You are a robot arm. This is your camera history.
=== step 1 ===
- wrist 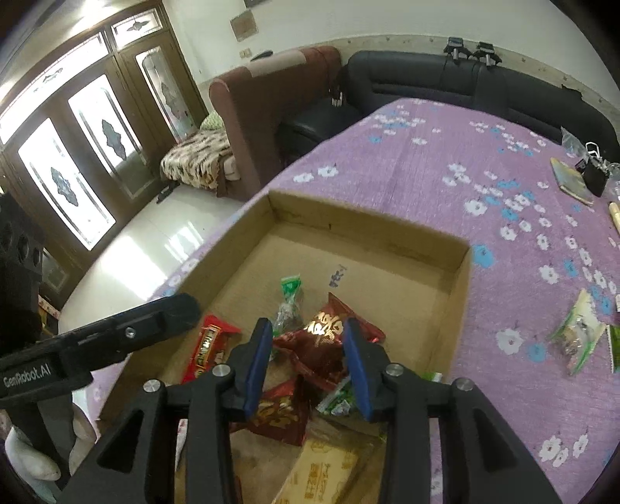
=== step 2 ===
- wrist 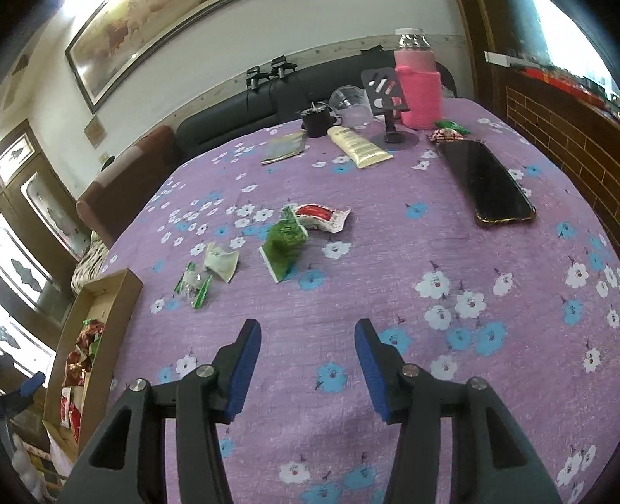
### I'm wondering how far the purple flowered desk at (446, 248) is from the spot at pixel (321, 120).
0.353 metres

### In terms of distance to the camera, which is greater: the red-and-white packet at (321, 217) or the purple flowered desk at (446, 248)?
the red-and-white packet

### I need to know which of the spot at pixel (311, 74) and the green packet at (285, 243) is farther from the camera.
the spot at pixel (311, 74)

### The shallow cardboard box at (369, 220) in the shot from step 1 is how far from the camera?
0.192 metres

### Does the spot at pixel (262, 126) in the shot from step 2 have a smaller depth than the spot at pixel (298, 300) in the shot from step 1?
no

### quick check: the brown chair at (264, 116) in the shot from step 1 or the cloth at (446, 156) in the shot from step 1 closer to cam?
the cloth

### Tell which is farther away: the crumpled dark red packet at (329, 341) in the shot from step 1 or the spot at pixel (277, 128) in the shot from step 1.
the spot at pixel (277, 128) in the shot from step 1

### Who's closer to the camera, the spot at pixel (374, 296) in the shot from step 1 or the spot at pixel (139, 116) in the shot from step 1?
the spot at pixel (374, 296) in the shot from step 1

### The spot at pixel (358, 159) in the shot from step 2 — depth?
0.297 metres

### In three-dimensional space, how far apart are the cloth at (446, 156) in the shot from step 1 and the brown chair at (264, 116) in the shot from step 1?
1.082 metres

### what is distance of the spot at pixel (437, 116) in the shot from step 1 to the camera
0.375 metres

